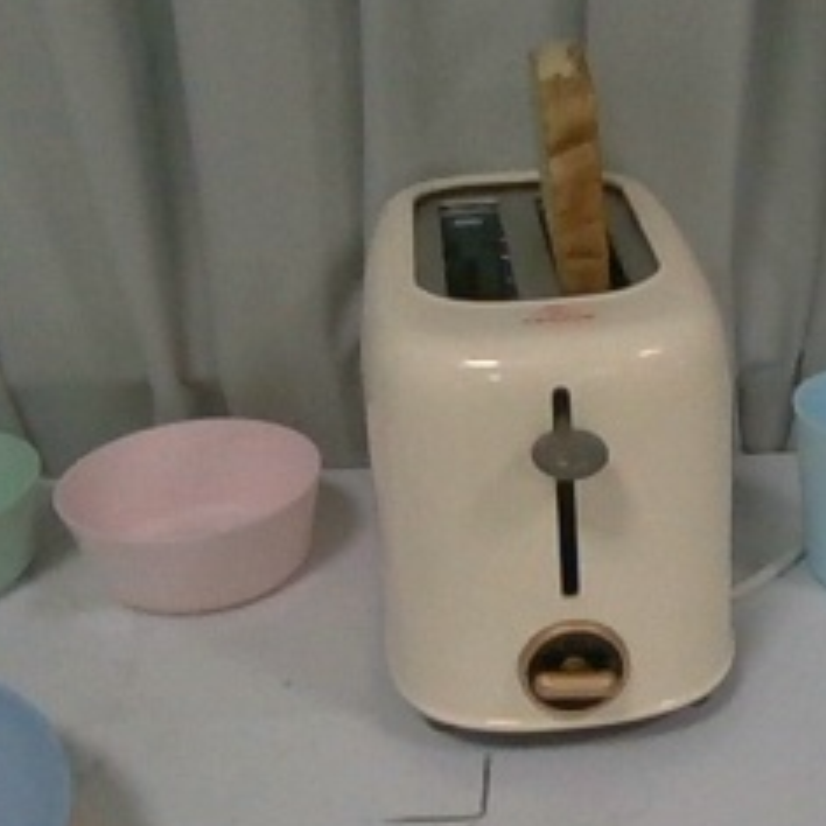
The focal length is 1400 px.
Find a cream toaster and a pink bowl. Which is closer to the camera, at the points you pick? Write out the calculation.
Cream toaster: pixel (547, 425), depth ≈ 45.4 cm
Pink bowl: pixel (229, 537), depth ≈ 59.0 cm
Compare the depths: 45.4 < 59.0
Answer: cream toaster
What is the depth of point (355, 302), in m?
0.665
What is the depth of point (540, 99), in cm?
50.8
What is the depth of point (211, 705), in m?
0.560
